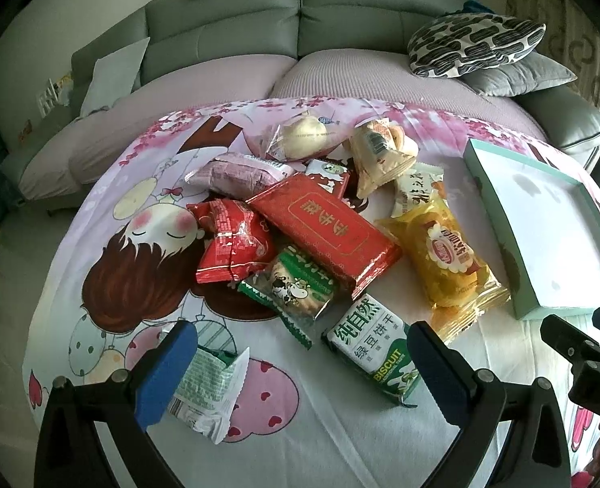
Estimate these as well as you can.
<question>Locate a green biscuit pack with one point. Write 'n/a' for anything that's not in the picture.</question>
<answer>(x=370, y=350)</answer>
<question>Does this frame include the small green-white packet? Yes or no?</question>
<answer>yes</answer>
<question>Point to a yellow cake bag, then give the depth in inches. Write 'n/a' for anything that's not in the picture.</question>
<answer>(x=447, y=257), 6.0 inches</answer>
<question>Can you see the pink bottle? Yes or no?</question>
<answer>no</answer>
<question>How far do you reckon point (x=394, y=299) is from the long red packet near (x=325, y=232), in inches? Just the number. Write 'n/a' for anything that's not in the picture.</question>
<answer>2.8</answer>
